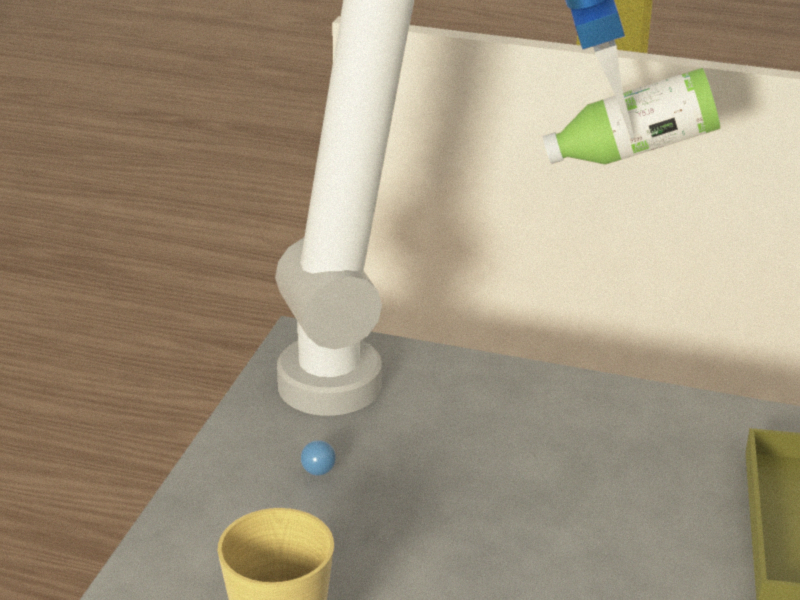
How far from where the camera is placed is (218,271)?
3090 mm

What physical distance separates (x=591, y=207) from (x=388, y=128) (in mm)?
406

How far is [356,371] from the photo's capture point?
4.842 ft

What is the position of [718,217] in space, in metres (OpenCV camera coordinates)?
(0.354, -0.092, 1.650)

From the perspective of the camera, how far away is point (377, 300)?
4.673 feet

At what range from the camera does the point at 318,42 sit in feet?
13.676

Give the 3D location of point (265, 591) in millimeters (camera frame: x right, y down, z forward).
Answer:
(-100, 217, 1104)

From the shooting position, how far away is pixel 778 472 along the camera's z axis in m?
1.395

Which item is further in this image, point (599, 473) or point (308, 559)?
point (599, 473)

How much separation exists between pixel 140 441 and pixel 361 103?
1396mm

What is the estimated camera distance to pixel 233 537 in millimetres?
1159

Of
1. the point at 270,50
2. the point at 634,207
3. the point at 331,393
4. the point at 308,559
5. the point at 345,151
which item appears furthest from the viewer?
the point at 270,50

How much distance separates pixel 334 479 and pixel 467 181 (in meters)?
0.474

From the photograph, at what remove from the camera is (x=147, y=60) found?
13.283 ft

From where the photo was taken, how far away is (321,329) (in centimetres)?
141.7

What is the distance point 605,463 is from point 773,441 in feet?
0.526

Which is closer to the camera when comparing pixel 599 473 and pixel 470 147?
pixel 599 473
